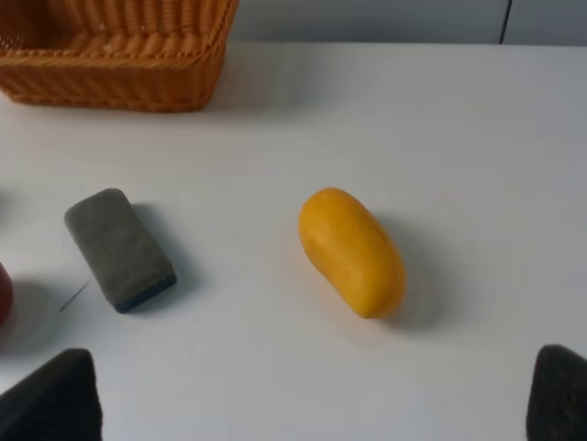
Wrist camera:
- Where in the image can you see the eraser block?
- column 119, row 247
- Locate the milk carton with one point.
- No milk carton in view, so I can't say.
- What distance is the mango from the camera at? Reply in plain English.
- As far as I can tell, the mango is 15.4 inches from the camera.
